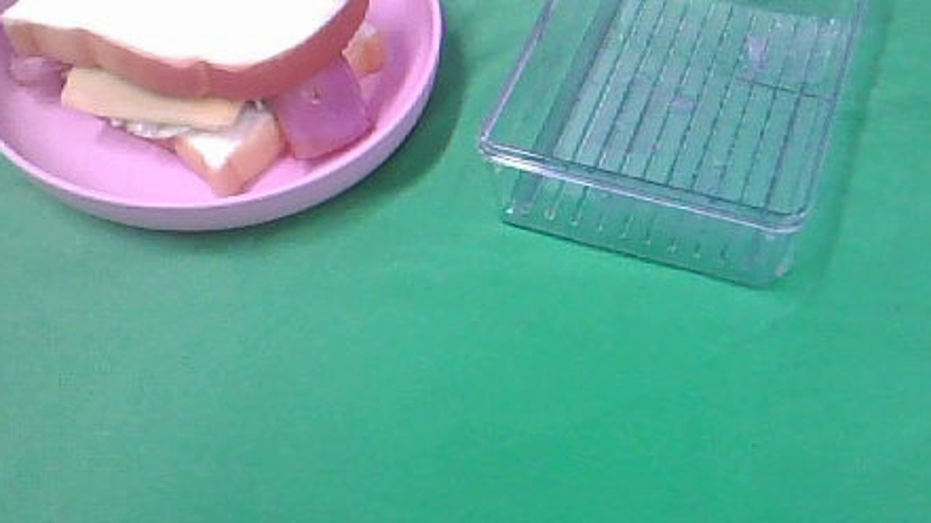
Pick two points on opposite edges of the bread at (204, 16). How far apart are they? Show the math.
Actual size ≈ 14.7 cm
Edges: (3, 16), (362, 16)
Size in the image = 362 - 3 = 359 px
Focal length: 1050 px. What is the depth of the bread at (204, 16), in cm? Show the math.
Distance from the camera = focal length × actual size / size in the image = 1050 × 14.7 / 359 = 43.0 cm
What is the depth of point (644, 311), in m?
0.43
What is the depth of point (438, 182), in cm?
46.6
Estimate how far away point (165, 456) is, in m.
0.40
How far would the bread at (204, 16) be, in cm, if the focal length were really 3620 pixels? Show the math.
Distance from the camera = focal length × actual size / size in the image = 3620 × 14.7 / 359 = 148.2 cm
